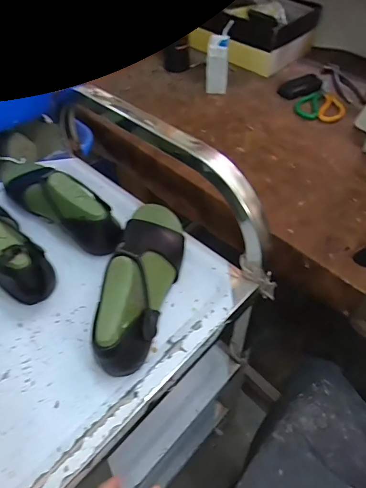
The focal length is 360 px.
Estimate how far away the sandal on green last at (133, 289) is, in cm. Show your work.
Edges: (168, 208), (105, 372)
Real size: about 21.4 cm
Size in the image = sqrt((168 - 105)^2 + (372 - 208)^2) = 176 px
Distance = focal length * real size / size in the image = 360 * 21.4 / 176 = 43.8 cm
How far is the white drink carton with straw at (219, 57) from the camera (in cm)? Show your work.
Edges: (230, 20), (222, 94)
Real size: about 17.3 cm
Size in the image = sqrt((230 - 222)^2 + (94 - 20)^2) = 74 px
Distance = focal length * real size / size in the image = 360 * 17.3 / 74 = 84.2 cm
